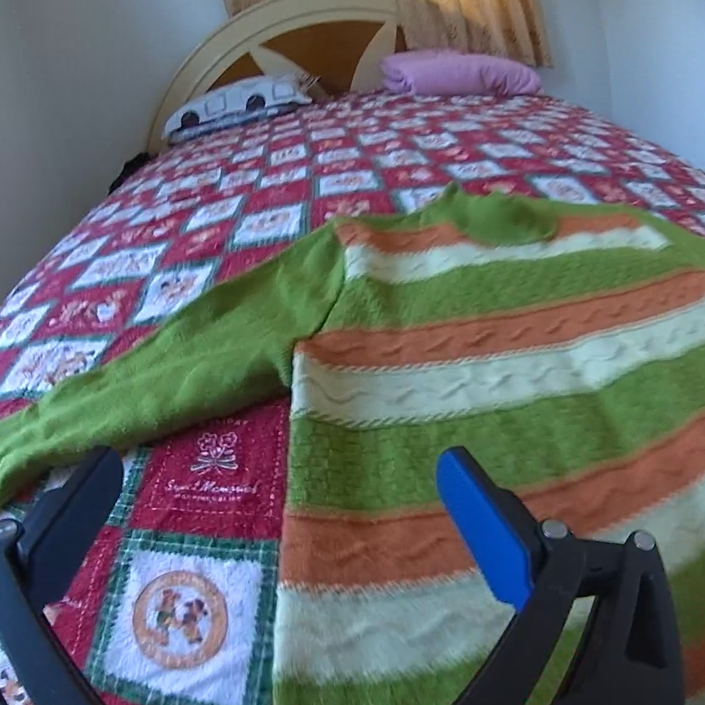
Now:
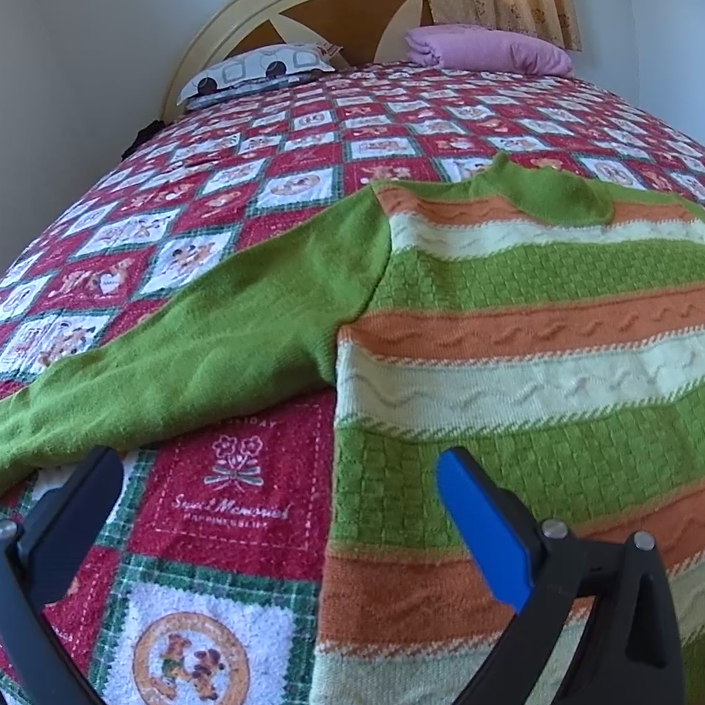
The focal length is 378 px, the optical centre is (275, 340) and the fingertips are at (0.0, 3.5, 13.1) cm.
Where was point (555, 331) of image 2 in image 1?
[485, 337]
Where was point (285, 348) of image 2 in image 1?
[253, 361]
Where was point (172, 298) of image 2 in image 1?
[162, 324]
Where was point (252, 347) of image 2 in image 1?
[227, 362]
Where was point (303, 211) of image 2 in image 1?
[274, 246]
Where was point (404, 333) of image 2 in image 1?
[351, 346]
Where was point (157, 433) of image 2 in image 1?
[153, 431]
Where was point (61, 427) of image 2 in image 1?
[71, 431]
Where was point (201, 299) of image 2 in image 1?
[186, 324]
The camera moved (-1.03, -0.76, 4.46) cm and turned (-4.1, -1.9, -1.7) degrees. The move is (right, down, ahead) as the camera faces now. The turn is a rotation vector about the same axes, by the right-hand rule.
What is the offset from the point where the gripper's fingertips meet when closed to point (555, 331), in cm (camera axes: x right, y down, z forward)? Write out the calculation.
In image 1: (485, 337)
Lens distortion: too large to triangulate
Depth ≈ 15.3 cm
Right of the camera ≈ 14.2 cm
Down from the camera ≈ -0.5 cm
From the fingertips = (right, down, depth) − fingertips = (14.2, -0.5, 15.3) − (0.0, 3.5, 13.1) = (14.2, -4.0, 2.2) cm
Between the fingers? no
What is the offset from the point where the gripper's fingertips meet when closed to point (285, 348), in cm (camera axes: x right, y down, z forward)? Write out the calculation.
In image 1: (253, 361)
Lens distortion: small
Corrected for the turn = (253, 361) rotated by (4.1, 1.9, 1.7) degrees = (265, 333)
Shift in x = 265 − 285 = -20 px
Pixels from centre = 265 − 275 = -10 px
Depth = (focal length × move right − pixels from centre × move ahead) ÷ shift = (378 × (-1.03) − (-10) × 4.46) ÷ (-20) = (-389.34 − (-44.6)) ÷ (-20) = -344.74 ÷ (-20) = 17.2 cm
Right of the camera = (x − centre x) × depth ÷ focal length = (285 − 275) × 17.2 ÷ 378 = 0.5 cm
Down from the camera = (y − centre y) × depth ÷ focal length = (348 − 340) × 17.2 ÷ 378 = 0.4 cm
From the fingertips = (right, down, depth) − fingertips = (0.5, 0.4, 17.2) − (0.0, 3.5, 13.1) = (0.5, -3.1, 4.1) cm
Between the fingers? no
